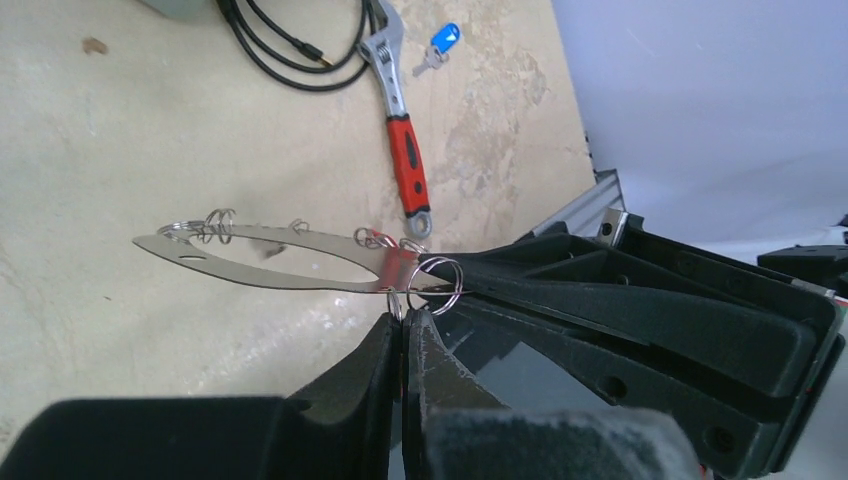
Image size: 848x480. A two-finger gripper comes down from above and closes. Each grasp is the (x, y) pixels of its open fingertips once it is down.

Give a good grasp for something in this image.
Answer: [[186, 294], [213, 245]]

